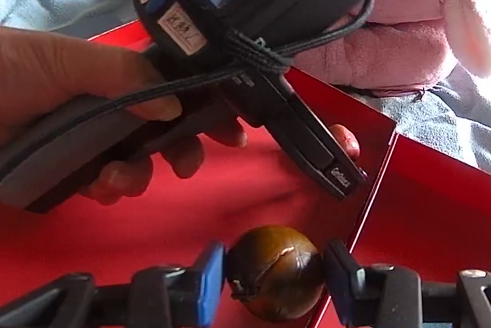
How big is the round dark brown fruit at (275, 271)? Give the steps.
True size ≈ 3.4 cm
Edge pixels: (238, 239), (314, 306)
Size in pixels = sqrt((314 - 238)^2 + (306 - 239)^2) = 101 px
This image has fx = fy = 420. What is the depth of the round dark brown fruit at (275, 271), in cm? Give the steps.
Depth = focal length * true size / size in pixels = 420 * 3.4 / 101 = 14.1 cm
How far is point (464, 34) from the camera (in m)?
0.410
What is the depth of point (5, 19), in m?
0.374
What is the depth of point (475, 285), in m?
0.083
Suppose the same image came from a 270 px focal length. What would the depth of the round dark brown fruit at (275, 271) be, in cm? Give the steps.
Depth = focal length * true size / size in pixels = 270 * 3.4 / 101 = 9.1 cm
